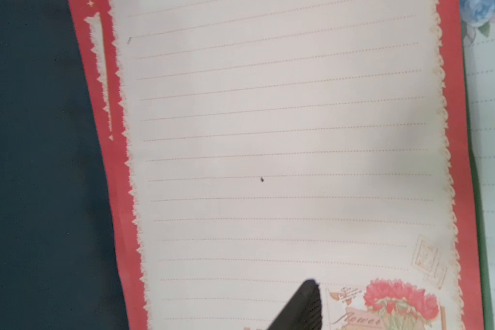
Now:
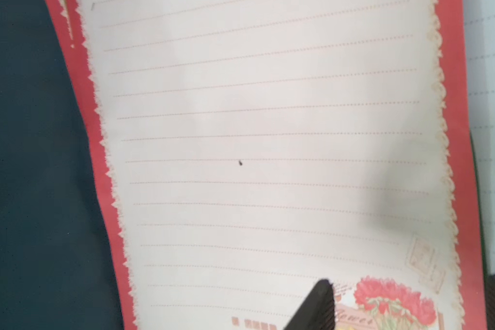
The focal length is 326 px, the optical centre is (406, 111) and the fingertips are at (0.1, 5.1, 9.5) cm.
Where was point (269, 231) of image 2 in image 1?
[285, 242]
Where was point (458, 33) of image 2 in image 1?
[459, 71]
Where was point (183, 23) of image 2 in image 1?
[212, 57]
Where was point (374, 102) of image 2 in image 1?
[386, 124]
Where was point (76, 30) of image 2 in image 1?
[110, 61]
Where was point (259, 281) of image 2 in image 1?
[272, 291]
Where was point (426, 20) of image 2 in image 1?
[432, 59]
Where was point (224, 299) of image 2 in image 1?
[238, 310]
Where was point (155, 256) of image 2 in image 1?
[172, 270]
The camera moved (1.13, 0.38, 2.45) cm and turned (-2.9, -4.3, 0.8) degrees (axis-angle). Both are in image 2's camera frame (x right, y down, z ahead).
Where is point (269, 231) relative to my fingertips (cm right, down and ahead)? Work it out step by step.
Same point in image 1: (285, 242)
Lens distortion: small
With the camera's turn undone = (285, 242) rotated by (2.9, 4.3, -0.8) degrees = (316, 222)
Parallax in x = 316 − 269 = 47 px
Pixels from centre = 316 − 406 = -90 px
Depth = (focal length × move right − pixels from centre × move ahead) / parallax = (326 × 1.13 − (-90) × 2.45) / 47 = (368.38 − (-220.5)) / 47 = 588.88 / 47 = 12.5 cm
Right of the camera ≈ -5.3 cm
Down from the camera ≈ 4.3 cm
Offset = (right, down, depth) − fingertips = (-5.3, 4.3, 12.5) − (0.1, 5.1, 9.5) = (-5.4, -0.8, 3.0) cm
Between the fingers? no
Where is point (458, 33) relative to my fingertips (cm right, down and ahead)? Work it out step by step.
Same point in image 1: (459, 71)
Lens distortion: small, but non-square pixels can throw off triangulation
Depth by eye ≈ 8.8 cm
Right of the camera ≈ 1.4 cm
Down from the camera ≈ -1.9 cm
Offset = (right, down, depth) − fingertips = (1.4, -1.9, 8.8) − (0.1, 5.1, 9.5) = (1.3, -7.0, -0.7) cm
Between the fingers? no
